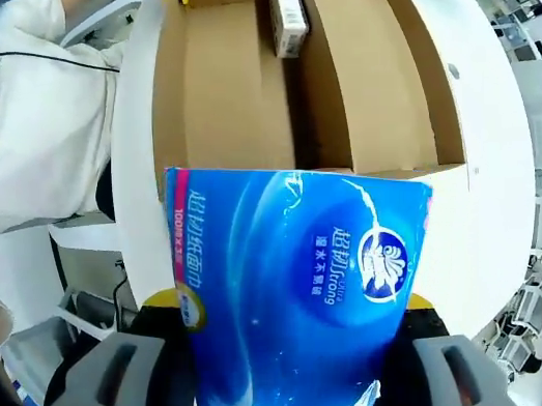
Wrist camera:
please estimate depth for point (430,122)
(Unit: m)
0.201 m

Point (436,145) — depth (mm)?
204 mm

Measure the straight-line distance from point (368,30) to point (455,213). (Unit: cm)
32.4 cm

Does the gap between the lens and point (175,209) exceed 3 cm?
yes

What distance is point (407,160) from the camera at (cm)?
18.4 cm

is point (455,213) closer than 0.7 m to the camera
yes

